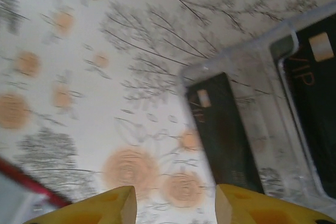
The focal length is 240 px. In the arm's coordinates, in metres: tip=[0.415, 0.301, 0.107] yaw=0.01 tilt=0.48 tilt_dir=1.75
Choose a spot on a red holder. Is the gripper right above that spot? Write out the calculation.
Red holder: at (13, 169)
Spot straight below the gripper: (183, 157)
Offset right in the image ≈ -0.134 m
Offset up in the image ≈ -0.010 m
Image right, in the arm's axes = (cos(yaw), sin(yaw)) = (cos(0.01), sin(0.01)) = (1.000, 0.010)
Image up, in the arm's axes = (-sin(yaw), cos(yaw)) = (-0.010, 1.000)
Move = offset right × image right + offset up × image up = -0.134 × (1.000, 0.010) + (-0.010) × (-0.010, 1.000) = (-0.134, -0.011) m
Goal = tip + move = (0.415, 0.301) + (-0.134, -0.011) = (0.281, 0.290) m
Length of the move = √((-0.134)² + (-0.011)²) = 0.134 m
Lined up (within 0.02 m)? 0.134 ≥ 0.02, so no
